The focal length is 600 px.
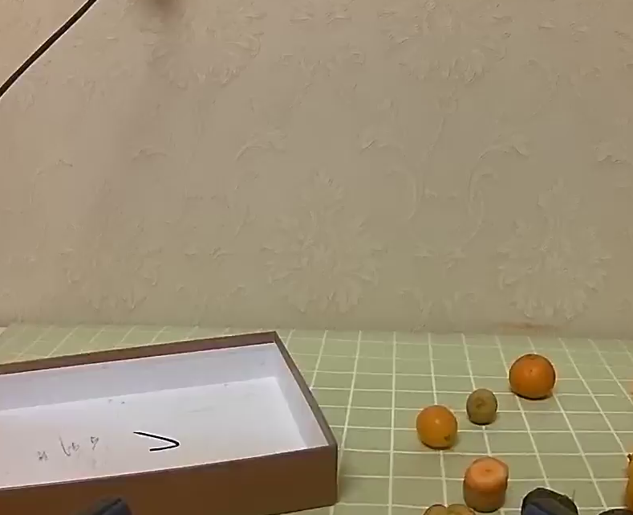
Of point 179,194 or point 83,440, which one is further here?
point 179,194

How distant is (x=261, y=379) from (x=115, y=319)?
10.93 inches

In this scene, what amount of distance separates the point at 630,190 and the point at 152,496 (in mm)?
593

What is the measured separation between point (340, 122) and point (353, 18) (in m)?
0.12

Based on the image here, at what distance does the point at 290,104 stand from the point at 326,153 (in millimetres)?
70

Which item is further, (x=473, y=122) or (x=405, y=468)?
(x=473, y=122)

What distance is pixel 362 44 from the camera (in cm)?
62.8

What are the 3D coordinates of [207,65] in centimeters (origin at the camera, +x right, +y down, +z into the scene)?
(-12.3, -22.1, 65.0)

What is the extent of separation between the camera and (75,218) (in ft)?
2.33

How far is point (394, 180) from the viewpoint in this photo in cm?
65.8

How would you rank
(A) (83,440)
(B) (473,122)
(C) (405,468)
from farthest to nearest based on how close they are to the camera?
(B) (473,122)
(A) (83,440)
(C) (405,468)

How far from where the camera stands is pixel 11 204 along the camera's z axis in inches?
28.14

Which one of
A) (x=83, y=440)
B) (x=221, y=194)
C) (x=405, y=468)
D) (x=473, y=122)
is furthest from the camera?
(x=221, y=194)

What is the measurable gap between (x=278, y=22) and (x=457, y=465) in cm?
49.2

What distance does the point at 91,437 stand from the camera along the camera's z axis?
1.488 ft

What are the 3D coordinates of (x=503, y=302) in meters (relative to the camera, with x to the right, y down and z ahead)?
(0.217, 0.048, 0.673)

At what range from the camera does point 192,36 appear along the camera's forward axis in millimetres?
644

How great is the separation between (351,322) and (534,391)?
0.841 ft

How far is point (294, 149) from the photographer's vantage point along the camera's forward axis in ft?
2.18

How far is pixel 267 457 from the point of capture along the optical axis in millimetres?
347

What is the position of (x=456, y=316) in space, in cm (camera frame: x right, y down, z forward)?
(16.3, 6.7, 68.4)

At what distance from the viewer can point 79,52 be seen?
66.0 centimetres

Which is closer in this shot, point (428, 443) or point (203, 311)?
point (428, 443)
